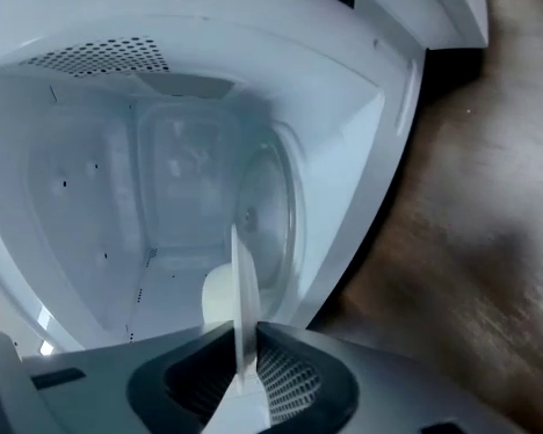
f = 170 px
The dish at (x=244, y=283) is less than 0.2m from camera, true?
Yes
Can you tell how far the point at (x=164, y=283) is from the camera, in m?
About 0.274m
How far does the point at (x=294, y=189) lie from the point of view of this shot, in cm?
About 13.3cm
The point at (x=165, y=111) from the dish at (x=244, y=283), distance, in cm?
About 28.5cm
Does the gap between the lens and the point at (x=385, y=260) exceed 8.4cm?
Yes
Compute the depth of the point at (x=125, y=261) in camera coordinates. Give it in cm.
About 22.5cm
